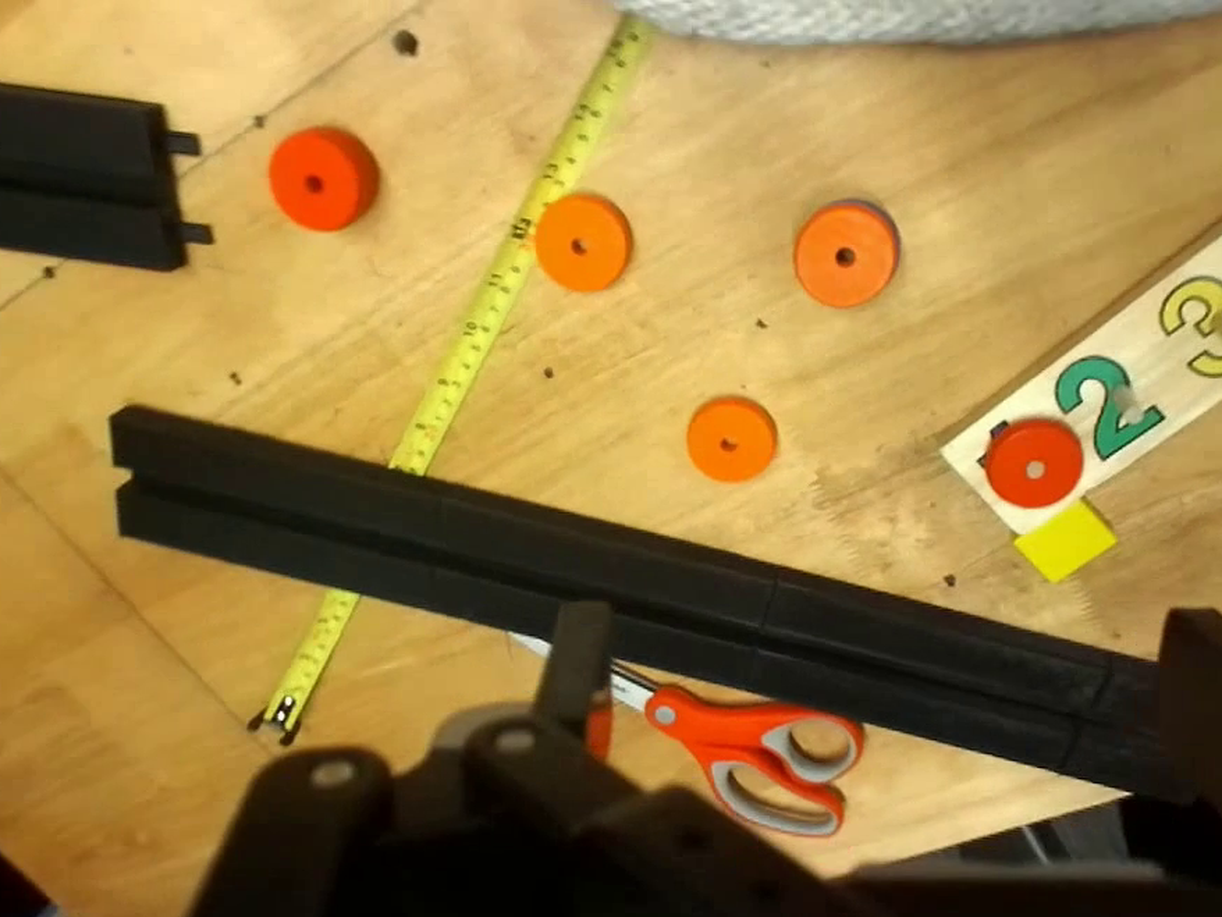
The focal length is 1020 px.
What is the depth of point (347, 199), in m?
0.387
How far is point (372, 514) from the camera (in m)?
0.465
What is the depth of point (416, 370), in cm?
43.8
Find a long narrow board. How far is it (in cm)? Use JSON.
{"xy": [1153, 359], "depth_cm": 38.4}
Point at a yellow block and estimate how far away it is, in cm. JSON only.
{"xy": [1072, 537], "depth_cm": 42.6}
